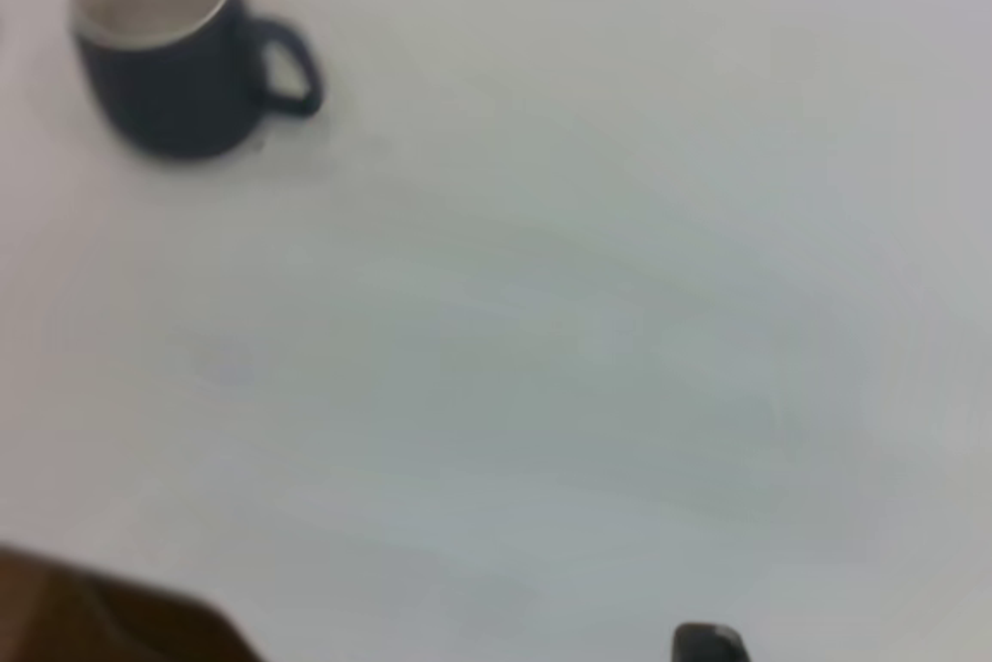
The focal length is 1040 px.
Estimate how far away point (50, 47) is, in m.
0.62
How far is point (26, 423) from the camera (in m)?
0.52
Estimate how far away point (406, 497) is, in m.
0.51
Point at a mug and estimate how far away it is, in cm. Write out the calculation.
Location: (181, 67)
Endpoints: (86, 75), (320, 75)
Apparent size = 320 - 86 = 234 px
Actual size: about 11.7 cm
Distance from the camera = focal length * actual size / apparent size = 1040 * 11.7 / 234 = 52.0 cm
